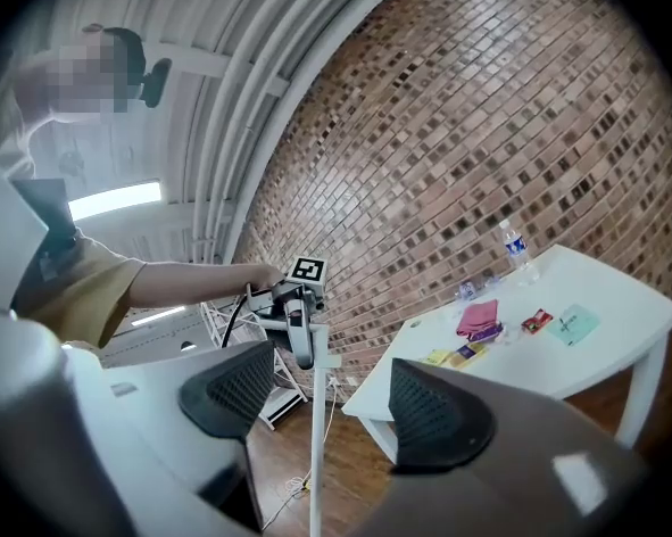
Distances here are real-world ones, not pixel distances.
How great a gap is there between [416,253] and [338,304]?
64.3cm

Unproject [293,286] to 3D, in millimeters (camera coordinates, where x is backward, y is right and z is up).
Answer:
(-278, -69, -29)

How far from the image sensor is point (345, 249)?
1.046 m

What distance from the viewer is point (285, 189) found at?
1248 millimetres

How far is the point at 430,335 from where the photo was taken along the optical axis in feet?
1.956

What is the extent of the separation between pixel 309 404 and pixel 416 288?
6.840ft

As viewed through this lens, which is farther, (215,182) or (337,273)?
(215,182)

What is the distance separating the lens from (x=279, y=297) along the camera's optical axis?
275mm

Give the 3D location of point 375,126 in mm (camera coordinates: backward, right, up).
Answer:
(-717, 212, 724)

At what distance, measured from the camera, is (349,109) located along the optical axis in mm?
762

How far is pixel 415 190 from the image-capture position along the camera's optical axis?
709mm

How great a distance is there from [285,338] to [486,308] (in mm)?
611

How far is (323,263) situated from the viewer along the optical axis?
31.5 centimetres

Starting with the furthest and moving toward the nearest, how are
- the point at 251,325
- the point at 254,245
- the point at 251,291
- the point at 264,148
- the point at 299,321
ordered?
1. the point at 251,325
2. the point at 254,245
3. the point at 264,148
4. the point at 251,291
5. the point at 299,321

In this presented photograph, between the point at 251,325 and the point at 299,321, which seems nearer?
the point at 299,321

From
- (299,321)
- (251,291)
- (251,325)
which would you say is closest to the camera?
(299,321)

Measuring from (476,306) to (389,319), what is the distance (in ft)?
1.698

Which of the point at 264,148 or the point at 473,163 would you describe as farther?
the point at 264,148

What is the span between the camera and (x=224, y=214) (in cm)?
191.2

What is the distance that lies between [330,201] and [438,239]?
0.653 meters

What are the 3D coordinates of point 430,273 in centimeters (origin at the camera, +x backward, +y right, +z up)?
(-76.6, 45.0, -2.7)

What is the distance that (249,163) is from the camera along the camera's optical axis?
1483 mm

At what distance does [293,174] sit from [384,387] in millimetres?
1350
